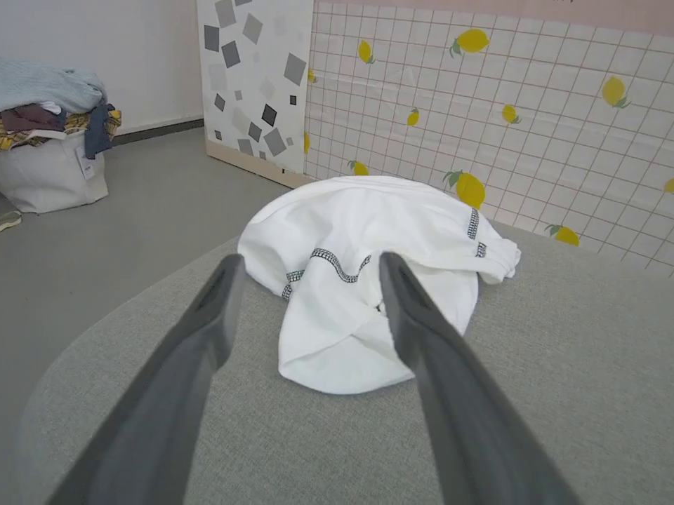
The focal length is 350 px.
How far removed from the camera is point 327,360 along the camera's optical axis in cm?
24.5

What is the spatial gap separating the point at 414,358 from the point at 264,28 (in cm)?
127.8

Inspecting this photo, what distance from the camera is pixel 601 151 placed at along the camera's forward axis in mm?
801

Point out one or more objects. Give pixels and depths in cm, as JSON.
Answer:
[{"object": "garment", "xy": [342, 210], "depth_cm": 31.9}, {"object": "white bag", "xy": [40, 169], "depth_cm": 95.8}]

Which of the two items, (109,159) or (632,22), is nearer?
(632,22)

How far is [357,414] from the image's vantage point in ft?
0.751

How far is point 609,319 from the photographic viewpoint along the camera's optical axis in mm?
332

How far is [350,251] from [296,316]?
0.079m

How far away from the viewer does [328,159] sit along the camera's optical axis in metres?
1.181

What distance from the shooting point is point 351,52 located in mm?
977

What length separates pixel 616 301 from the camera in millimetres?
359

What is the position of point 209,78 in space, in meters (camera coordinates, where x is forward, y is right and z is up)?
(1.281, -0.501, 0.690)

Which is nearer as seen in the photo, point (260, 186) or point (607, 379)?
point (607, 379)

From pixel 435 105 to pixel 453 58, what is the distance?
11.6 cm

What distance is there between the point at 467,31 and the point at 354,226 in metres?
0.770

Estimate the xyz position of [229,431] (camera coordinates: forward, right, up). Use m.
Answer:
(0.209, -0.066, -0.111)

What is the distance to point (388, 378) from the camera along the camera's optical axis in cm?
24.7

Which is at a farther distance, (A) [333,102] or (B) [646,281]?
(A) [333,102]
